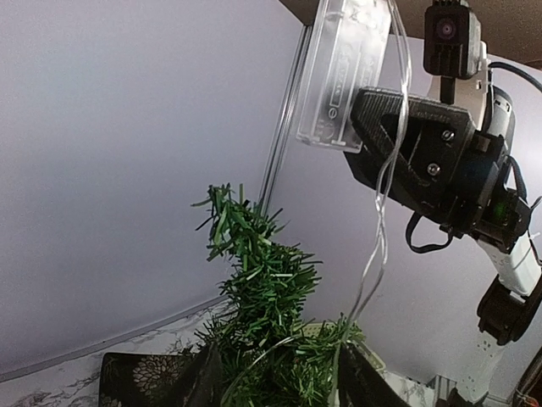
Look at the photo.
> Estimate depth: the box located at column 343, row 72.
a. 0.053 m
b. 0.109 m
b
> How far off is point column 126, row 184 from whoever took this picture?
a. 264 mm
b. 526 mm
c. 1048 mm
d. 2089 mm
b
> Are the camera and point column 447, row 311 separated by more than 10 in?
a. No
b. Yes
b
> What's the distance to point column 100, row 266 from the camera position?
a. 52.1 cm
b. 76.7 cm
a
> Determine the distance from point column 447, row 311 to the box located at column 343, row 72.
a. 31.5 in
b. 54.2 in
a
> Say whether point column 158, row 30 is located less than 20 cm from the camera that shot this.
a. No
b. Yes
a
